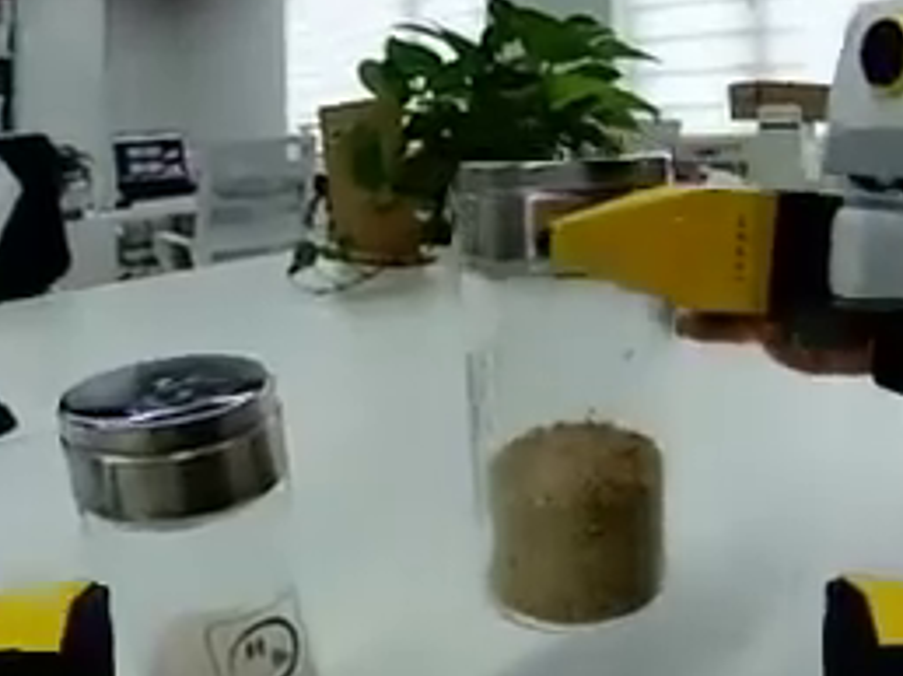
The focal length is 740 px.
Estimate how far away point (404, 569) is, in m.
0.30
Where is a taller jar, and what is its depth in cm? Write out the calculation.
Location: (565, 345)
Edges: (470, 390), (656, 390)
Span in the image = 656 - 470 = 186 px
Actual span ~ 4.6 cm
Distance from the camera = focal length * actual span / span in the image = 740 * 4.6 / 186 = 18.3 cm
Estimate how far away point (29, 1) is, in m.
4.28
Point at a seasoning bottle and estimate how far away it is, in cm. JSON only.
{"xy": [176, 446], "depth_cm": 14.3}
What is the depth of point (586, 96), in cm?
85.5
